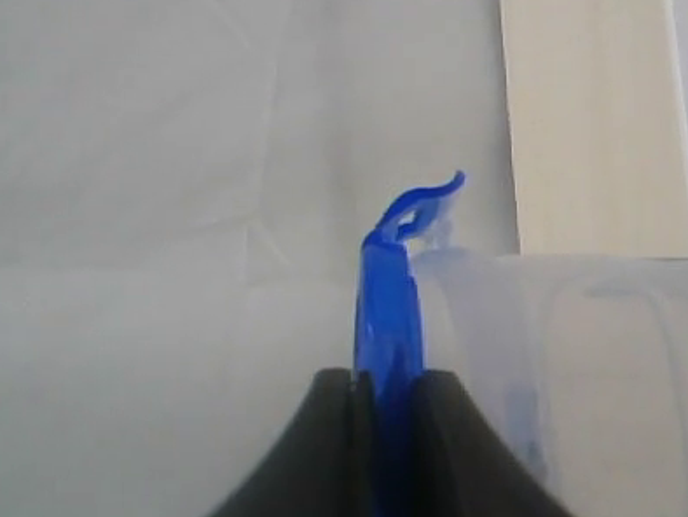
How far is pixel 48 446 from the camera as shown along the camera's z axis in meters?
0.546

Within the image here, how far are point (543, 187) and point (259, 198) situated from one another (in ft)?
0.614

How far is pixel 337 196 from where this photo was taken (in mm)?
582

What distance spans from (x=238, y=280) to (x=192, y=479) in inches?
5.06

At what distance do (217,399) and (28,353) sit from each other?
11.8 cm

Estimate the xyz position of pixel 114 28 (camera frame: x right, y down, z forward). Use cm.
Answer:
(-15.0, -15.1, 57.8)

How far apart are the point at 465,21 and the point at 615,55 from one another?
0.193 metres

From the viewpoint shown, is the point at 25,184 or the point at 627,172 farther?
the point at 25,184

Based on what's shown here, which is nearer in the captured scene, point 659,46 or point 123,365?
point 659,46

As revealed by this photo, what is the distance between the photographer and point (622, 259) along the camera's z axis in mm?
431

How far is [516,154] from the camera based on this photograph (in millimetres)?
577

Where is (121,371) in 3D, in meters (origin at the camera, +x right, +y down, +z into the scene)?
(-0.140, 0.071, 0.556)

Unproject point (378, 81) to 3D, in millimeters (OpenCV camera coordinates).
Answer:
(24, -123, 593)

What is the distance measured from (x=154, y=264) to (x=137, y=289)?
0.019 m

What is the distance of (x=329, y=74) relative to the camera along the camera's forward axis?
0.590 meters

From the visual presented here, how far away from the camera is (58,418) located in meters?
0.549

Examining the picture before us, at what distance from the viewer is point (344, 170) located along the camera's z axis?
0.584 metres

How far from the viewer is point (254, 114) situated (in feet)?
1.909

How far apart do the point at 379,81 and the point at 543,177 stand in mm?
138

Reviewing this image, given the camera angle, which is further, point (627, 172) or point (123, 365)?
point (123, 365)

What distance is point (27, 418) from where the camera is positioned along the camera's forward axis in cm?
54.7
